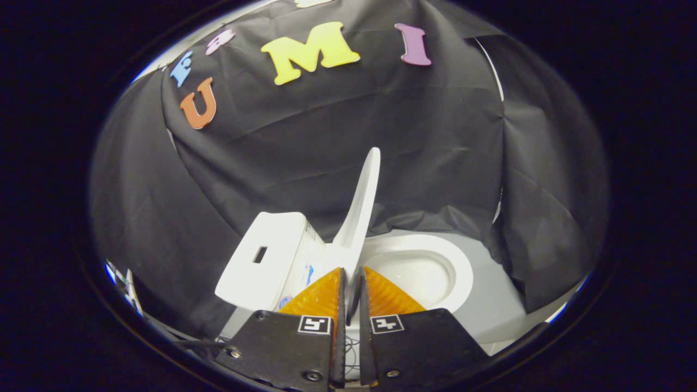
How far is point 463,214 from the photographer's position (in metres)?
1.064

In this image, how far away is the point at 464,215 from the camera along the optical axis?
106.5 centimetres

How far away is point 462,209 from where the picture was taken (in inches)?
41.28

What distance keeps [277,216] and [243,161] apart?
2.253 ft

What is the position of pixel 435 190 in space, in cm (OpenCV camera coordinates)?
(52.5, -6.0, 103.2)

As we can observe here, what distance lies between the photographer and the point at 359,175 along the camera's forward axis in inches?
39.25

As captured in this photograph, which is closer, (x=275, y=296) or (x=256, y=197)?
(x=275, y=296)

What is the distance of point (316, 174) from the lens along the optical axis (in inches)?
39.41

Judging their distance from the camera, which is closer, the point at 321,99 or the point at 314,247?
the point at 314,247

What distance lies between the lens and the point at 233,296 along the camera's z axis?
0.284 m

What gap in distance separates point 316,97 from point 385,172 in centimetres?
60.5

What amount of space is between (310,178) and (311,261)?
64.2 centimetres

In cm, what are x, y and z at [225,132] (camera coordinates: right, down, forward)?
(-80.4, -48.3, 79.9)

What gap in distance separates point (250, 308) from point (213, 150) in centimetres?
116.8

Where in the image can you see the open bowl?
(430, 267)

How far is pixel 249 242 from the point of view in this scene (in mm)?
471

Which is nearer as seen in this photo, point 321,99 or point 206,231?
point 321,99

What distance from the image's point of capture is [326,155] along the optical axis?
91.9cm
